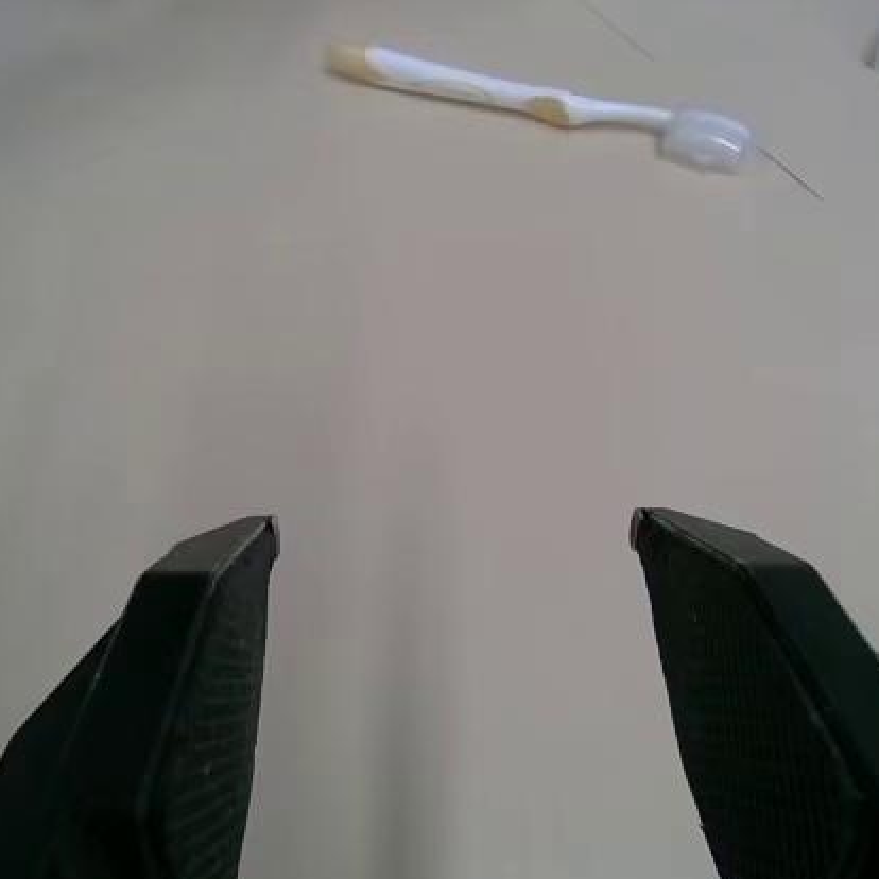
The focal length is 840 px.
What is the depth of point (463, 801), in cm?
20.7
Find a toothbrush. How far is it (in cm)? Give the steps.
Position in the image: (699, 139)
Edges: (329, 67), (755, 149)
Size in pixels = sqrt((755 - 329)^2 + (149 - 67)^2) = 434 px
Real size: about 19.1 cm
Depth = focal length * real size / size in pixels = 840 * 19.1 / 434 = 37.0 cm
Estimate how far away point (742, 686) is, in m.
0.072
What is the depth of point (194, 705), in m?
0.066
